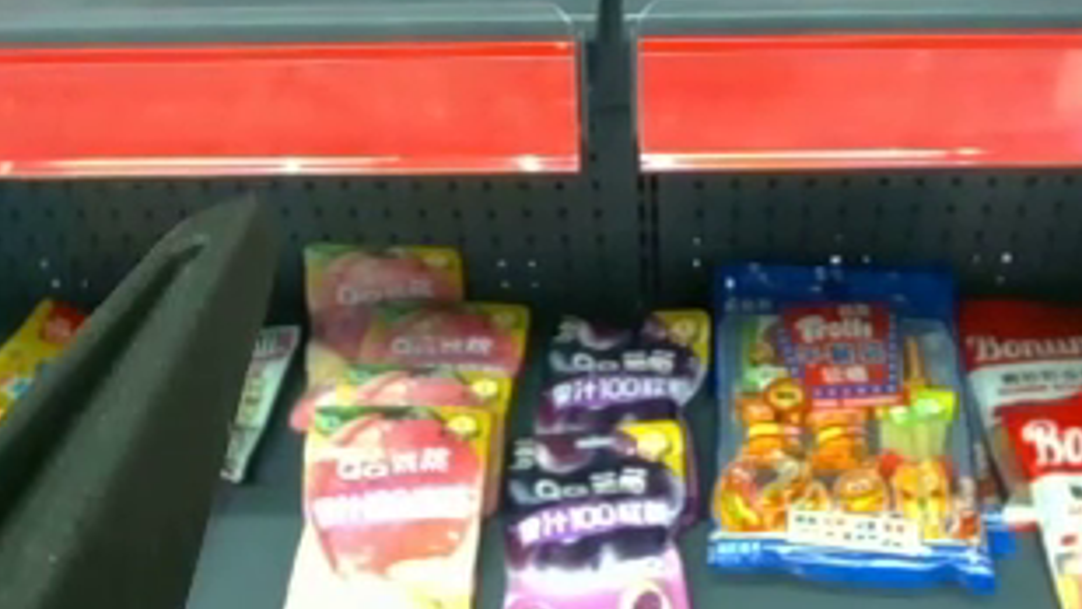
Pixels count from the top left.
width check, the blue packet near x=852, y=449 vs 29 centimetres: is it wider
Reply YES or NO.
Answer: NO
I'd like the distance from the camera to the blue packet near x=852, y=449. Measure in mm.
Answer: 683 millimetres
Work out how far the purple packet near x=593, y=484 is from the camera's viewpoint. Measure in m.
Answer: 0.692 metres
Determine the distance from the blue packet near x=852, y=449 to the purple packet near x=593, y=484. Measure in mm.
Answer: 156 millimetres
